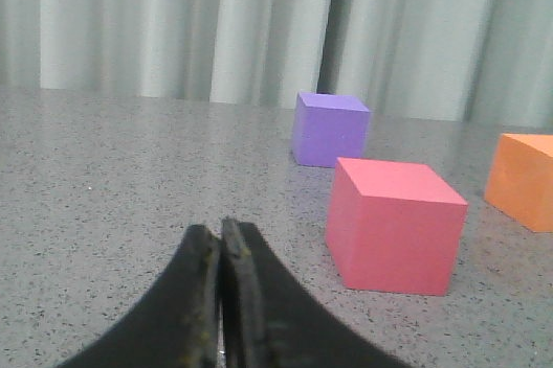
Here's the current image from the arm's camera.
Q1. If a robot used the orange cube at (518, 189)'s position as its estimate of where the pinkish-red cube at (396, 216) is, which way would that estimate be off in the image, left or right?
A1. right

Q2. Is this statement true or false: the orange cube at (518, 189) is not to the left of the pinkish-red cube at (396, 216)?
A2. true

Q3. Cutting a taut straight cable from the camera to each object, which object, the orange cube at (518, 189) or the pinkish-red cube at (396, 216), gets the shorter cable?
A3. the pinkish-red cube

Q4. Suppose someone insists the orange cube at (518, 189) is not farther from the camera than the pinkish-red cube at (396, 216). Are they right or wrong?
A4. wrong

